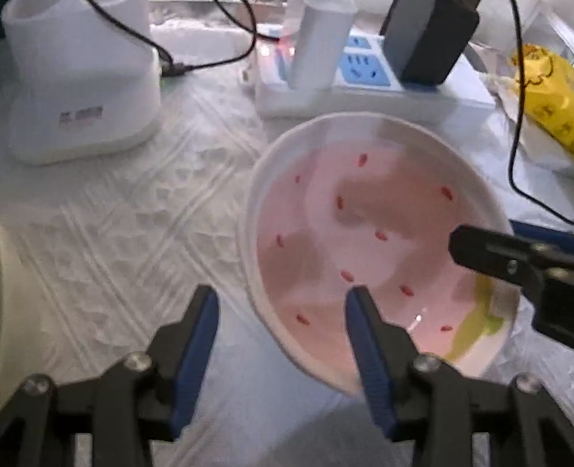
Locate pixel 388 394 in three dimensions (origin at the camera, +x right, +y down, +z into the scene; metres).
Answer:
(0.024, 0.039, 0.076)

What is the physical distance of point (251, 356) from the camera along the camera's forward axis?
15.1 centimetres

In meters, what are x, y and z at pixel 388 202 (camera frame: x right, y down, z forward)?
(0.051, -0.015, 0.174)

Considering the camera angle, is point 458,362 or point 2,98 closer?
point 458,362

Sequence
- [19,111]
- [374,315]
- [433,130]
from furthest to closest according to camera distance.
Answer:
[433,130], [19,111], [374,315]

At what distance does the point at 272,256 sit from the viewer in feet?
0.502

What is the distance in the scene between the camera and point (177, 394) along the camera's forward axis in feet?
0.246

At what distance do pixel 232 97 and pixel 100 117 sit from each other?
8.3cm

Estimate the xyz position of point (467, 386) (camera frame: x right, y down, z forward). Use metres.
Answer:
(0.042, 0.037, 0.070)

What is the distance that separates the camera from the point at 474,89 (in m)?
0.233

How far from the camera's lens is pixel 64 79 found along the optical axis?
15.8 centimetres

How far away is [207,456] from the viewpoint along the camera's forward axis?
5.02 inches

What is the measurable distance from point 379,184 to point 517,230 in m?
0.076

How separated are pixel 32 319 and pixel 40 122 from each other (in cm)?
12.7

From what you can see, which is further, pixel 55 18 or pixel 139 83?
pixel 139 83

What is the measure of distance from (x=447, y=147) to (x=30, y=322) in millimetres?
187

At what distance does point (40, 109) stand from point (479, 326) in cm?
25.7

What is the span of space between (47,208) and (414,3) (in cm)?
24.4

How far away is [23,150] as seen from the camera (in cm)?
15.9

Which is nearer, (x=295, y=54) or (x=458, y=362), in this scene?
(x=458, y=362)

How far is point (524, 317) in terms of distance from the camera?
7.25 inches

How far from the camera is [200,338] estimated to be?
0.098 m

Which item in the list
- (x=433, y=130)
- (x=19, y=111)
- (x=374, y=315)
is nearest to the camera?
(x=374, y=315)
